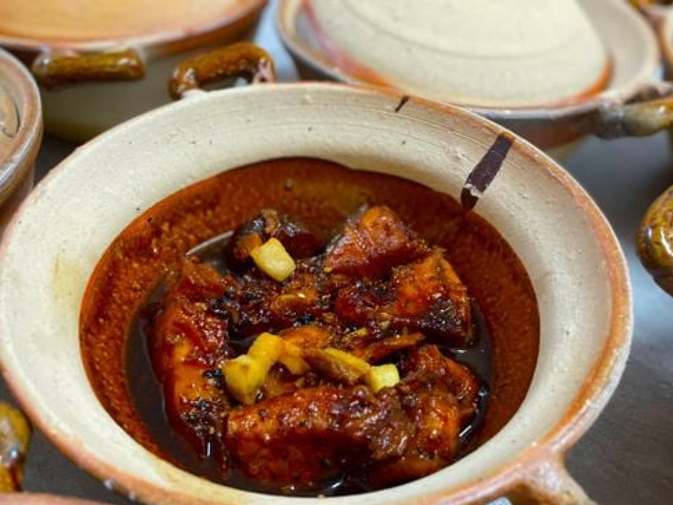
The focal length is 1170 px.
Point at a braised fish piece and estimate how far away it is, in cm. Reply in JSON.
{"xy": [373, 245], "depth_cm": 42.1}
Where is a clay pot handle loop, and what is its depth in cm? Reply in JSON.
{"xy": [668, 231], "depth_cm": 38.8}
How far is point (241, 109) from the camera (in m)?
0.433
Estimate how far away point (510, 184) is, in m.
0.410
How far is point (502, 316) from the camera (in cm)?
41.1
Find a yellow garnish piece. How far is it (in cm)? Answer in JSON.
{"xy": [245, 377], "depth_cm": 38.2}
